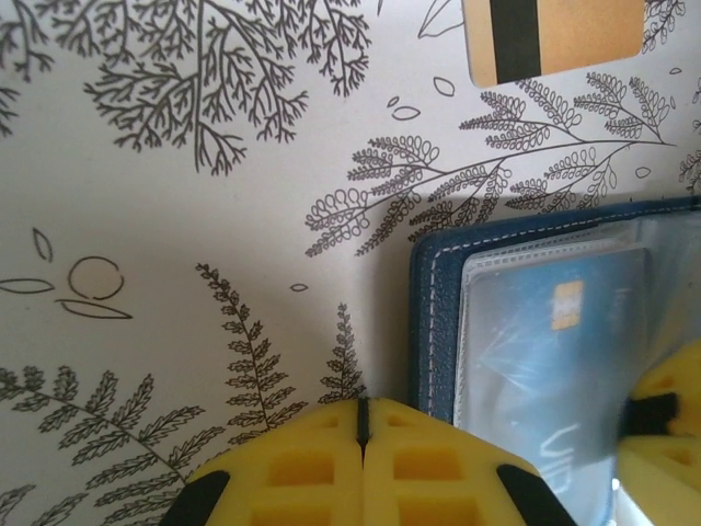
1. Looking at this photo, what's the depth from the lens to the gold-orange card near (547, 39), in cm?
Estimated at 9.3 cm.
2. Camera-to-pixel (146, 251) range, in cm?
Somewhere near 6.9 cm.
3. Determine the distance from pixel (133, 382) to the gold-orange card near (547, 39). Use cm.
About 10.8 cm.
